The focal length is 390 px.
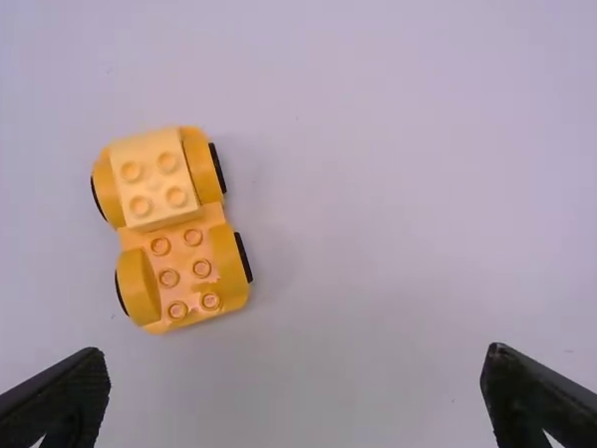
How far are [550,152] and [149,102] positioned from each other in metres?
0.242

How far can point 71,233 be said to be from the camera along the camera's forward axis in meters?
0.202

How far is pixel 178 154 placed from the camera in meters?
0.173

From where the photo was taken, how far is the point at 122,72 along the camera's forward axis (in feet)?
0.715

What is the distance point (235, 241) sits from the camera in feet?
0.605

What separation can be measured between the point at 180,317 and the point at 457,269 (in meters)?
0.154

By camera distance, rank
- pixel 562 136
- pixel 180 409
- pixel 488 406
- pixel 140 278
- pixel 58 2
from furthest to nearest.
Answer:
pixel 562 136
pixel 58 2
pixel 180 409
pixel 140 278
pixel 488 406

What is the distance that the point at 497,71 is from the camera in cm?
24.7

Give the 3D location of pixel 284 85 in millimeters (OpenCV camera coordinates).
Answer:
(-8, -81, 228)

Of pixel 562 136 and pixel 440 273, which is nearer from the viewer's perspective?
pixel 440 273

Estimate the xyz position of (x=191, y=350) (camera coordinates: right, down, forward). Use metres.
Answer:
(-0.055, 0.066, 0.201)

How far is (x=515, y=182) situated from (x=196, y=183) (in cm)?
18.7

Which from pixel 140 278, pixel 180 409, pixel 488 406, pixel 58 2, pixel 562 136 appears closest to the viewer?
pixel 488 406

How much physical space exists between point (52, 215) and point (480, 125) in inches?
9.86

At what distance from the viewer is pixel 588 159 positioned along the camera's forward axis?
0.806 ft

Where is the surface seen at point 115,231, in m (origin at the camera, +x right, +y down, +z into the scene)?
(-0.097, 0.004, 0.205)

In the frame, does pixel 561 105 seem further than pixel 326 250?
Yes

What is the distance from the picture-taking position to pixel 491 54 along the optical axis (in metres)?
0.248

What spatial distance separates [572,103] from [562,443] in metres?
0.251

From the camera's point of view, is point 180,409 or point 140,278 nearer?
point 140,278

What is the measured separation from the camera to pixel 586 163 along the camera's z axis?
0.245 m

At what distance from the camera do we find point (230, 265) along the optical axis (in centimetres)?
17.9

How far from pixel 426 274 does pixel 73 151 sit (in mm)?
206
